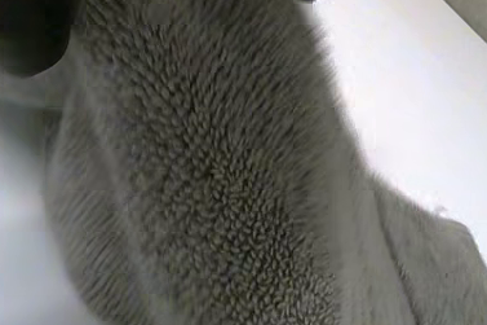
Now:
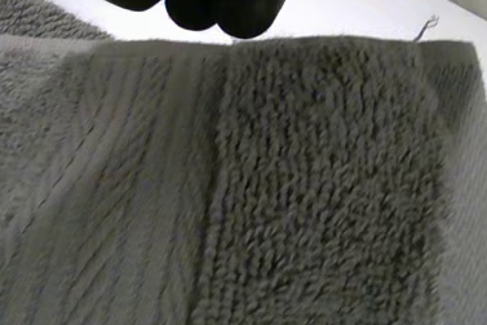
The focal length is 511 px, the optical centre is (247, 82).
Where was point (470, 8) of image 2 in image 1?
out of view
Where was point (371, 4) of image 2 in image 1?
out of view
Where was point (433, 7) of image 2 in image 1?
out of view
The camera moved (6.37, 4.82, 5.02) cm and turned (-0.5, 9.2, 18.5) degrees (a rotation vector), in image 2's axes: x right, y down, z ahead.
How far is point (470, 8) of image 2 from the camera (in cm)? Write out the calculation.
Match in image 1: out of view, so can't triangulate
Depth ≈ 57.7 cm
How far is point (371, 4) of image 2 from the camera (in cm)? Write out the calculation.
Match in image 1: out of view, so can't triangulate
Depth ≈ 50.4 cm
